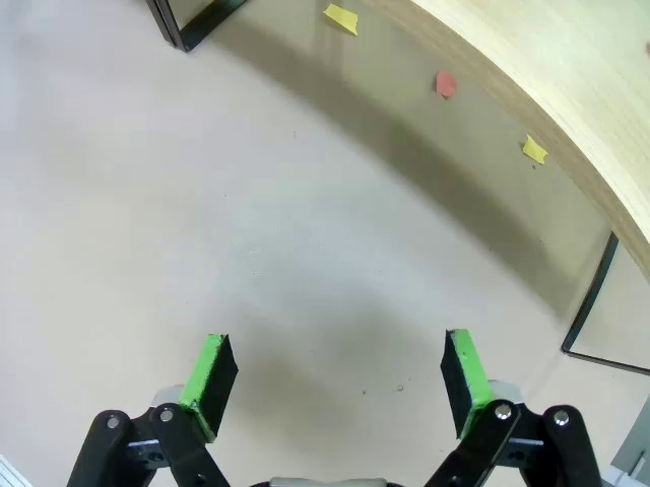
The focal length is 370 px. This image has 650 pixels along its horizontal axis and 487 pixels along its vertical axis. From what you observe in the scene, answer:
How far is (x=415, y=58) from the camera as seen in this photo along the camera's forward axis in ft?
0.849

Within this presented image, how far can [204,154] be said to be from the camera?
24.0 centimetres

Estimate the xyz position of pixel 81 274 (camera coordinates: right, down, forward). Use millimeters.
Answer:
(-178, 17, 226)

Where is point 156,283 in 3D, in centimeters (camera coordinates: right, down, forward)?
(-11.5, 2.2, 23.2)

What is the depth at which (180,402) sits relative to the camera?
0.099m

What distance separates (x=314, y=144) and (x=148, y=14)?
0.192m

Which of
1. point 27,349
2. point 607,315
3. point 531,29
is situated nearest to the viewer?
point 531,29

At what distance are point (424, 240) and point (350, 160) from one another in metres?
0.076

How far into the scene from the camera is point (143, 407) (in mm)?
226

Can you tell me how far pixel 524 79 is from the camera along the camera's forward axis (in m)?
0.095

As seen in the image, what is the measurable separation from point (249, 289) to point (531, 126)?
0.191 metres

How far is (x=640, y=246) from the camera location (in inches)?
4.16

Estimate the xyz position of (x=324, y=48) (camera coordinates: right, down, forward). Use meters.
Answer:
(-0.001, -0.156, 0.252)

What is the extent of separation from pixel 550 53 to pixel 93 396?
1.089 feet

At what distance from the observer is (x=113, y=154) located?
23.3 cm

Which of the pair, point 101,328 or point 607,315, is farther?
point 607,315

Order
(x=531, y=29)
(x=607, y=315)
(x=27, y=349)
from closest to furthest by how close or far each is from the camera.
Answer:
(x=531, y=29)
(x=27, y=349)
(x=607, y=315)

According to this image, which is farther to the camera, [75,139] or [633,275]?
[633,275]

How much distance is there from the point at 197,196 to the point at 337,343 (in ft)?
0.452

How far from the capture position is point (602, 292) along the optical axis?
0.265 meters

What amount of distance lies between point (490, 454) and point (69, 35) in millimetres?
400

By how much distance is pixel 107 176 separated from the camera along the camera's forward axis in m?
0.232

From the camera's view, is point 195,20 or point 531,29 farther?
point 195,20
